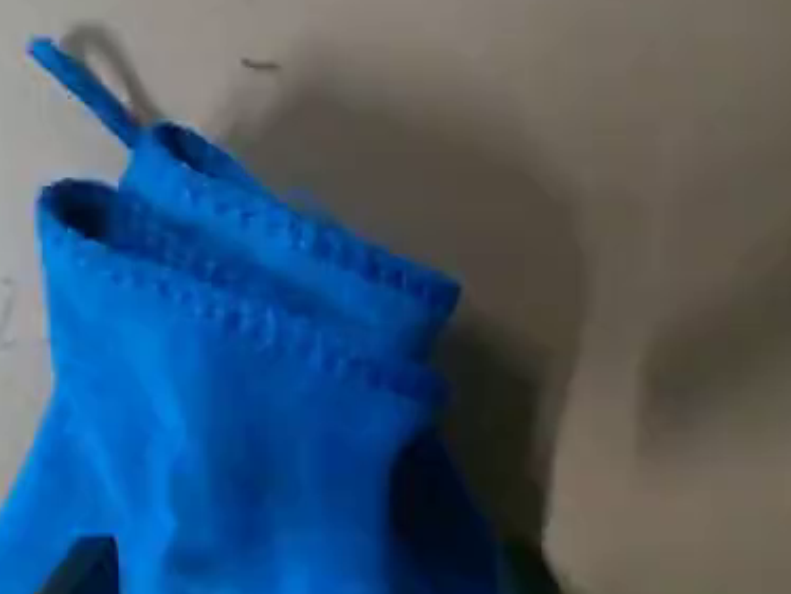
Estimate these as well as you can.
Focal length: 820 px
end effector line-up move for the blue cloth @ 231,463: 0.5 inches left / 1.0 inches up.
